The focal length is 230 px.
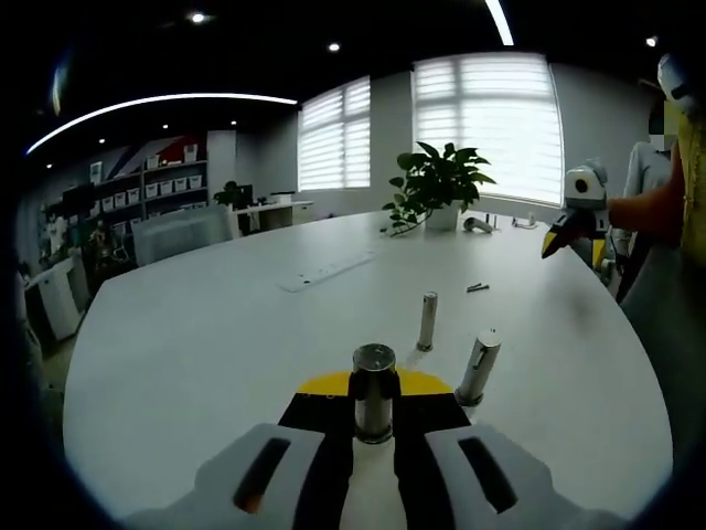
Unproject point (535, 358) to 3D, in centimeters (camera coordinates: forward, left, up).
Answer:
(19.6, -18.3, -9.8)

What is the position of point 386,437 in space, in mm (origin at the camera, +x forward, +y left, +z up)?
(119, -11, -106)

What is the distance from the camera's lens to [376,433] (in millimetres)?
114

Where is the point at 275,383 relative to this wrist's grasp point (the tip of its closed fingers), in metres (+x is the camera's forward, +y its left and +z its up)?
(0.068, 0.091, -0.047)

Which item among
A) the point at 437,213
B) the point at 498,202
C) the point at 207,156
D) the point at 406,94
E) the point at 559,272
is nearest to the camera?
the point at 559,272

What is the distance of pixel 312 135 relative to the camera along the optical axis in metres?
3.616

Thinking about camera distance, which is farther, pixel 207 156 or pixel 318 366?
pixel 207 156

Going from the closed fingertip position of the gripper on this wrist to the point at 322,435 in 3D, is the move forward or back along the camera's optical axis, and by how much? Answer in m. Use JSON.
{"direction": "back", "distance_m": 0.061}

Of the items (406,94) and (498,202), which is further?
(406,94)

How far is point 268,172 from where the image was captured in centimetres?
459.8

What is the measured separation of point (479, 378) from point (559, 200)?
250.1 cm

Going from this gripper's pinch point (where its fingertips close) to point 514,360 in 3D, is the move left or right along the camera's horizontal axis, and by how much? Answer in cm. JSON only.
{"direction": "right", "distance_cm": 15.1}

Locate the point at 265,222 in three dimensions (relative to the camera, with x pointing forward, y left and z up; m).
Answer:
(3.537, 1.730, 0.778)

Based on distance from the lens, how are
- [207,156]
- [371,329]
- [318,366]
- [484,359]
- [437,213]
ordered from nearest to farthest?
[484,359] < [318,366] < [371,329] < [437,213] < [207,156]

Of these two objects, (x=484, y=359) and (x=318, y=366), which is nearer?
(x=484, y=359)

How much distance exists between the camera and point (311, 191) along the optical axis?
154.96 inches

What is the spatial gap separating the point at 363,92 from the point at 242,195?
2.409 meters

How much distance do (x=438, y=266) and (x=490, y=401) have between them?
0.351m

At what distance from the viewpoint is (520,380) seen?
0.172 meters

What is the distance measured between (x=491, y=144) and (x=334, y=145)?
242.4 cm

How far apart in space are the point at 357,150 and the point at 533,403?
3.547m

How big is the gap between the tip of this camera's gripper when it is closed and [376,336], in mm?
146

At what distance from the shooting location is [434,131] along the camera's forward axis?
7.618ft

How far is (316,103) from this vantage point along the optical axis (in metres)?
3.380

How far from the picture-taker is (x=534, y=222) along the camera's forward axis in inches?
52.65

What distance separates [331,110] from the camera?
3222 mm

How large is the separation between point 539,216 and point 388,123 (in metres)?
2.154
